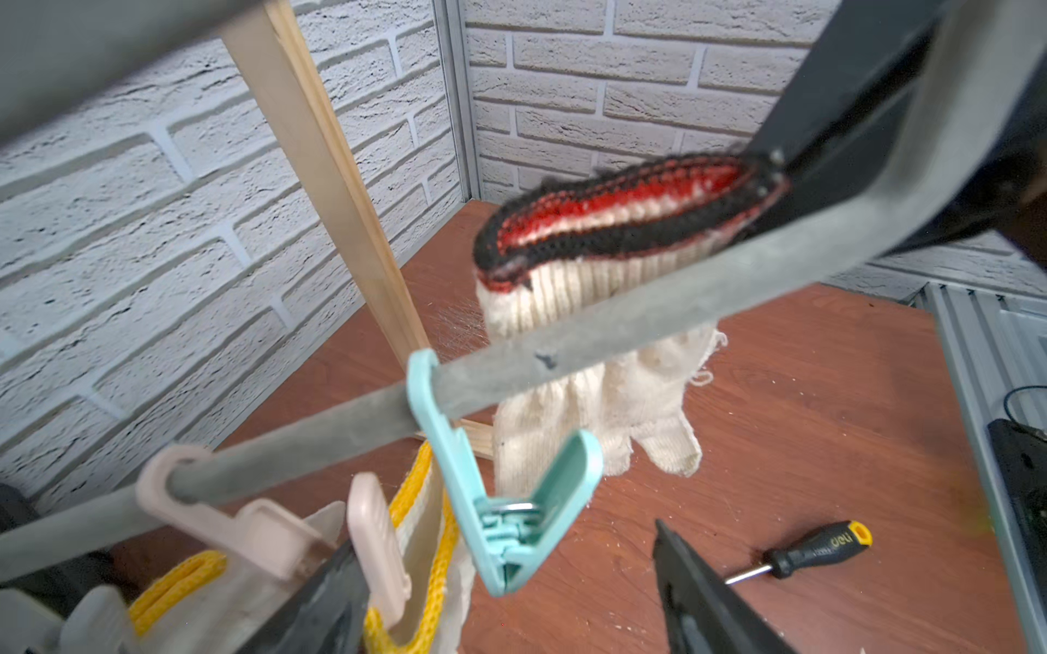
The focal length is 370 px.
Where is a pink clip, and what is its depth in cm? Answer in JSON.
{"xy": [372, 532], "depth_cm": 8.2}
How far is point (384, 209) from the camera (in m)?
0.563
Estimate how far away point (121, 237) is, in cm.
31.4
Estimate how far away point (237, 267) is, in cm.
40.2
